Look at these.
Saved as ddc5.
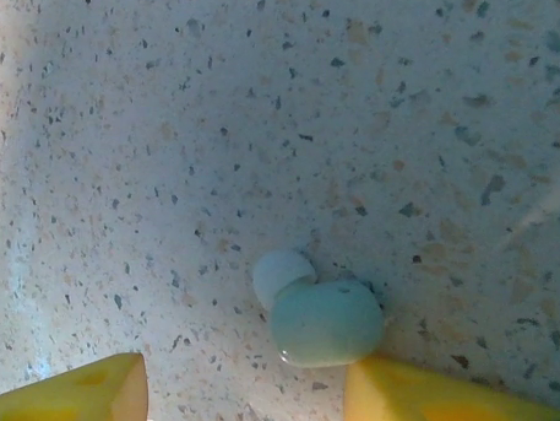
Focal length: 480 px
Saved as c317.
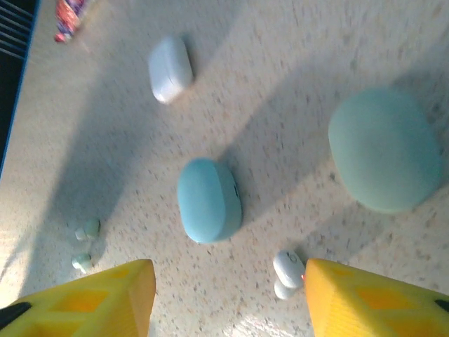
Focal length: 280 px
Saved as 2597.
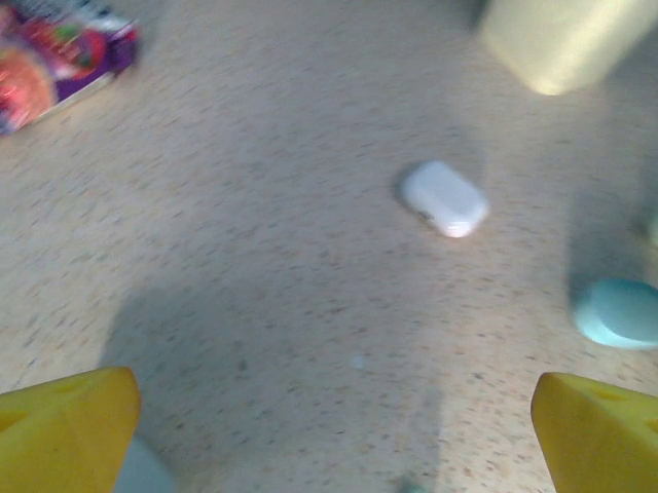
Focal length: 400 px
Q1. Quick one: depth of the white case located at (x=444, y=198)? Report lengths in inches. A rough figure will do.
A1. Close to 11 in.

